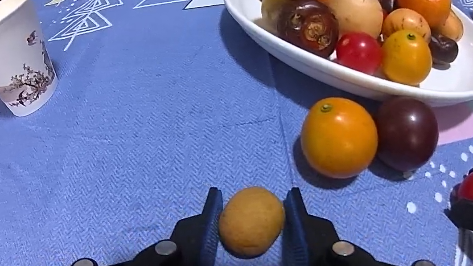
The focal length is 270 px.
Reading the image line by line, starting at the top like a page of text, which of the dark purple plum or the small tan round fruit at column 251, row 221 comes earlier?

The dark purple plum

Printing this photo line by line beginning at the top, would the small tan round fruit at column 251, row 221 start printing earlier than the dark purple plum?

No

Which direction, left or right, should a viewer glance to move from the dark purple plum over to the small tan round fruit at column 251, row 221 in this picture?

Left

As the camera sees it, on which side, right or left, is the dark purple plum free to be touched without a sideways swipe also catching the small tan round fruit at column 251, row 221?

Right

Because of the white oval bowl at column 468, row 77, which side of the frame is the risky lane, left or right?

Right

